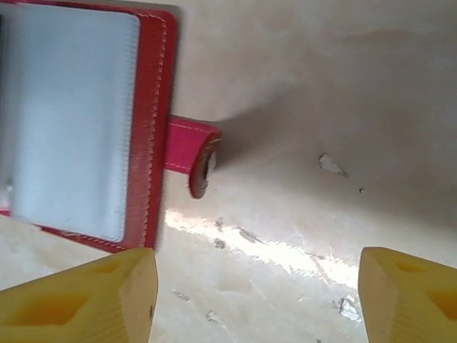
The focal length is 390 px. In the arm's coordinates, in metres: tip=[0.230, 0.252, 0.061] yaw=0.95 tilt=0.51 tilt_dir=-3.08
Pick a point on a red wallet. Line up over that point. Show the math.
Red wallet: at (89, 135)
Spot straight below the gripper: (305, 207)
Gap right in the image: about -0.090 m
Gap up in the image: about 0.025 m
Image right, in the arm's axes = (cos(yaw), sin(yaw)) = (cos(0.95), sin(0.95)) = (0.582, 0.813)
Image up, in the arm's axes = (-sin(yaw), cos(yaw)) = (-0.813, 0.582)
Move = gap right * image right + gap up * image up = -0.090 * (0.582, 0.813) + 0.025 * (-0.813, 0.582) = (-0.073, -0.059) m
Goal = tip + move = (0.230, 0.252) + (-0.073, -0.059) = (0.157, 0.193) m
Distance to move = sqrt((-0.073)^2 + (-0.059)^2) = 0.094 m
Already lined up (within 0.02 m)? 0.094 >= 0.02, so no
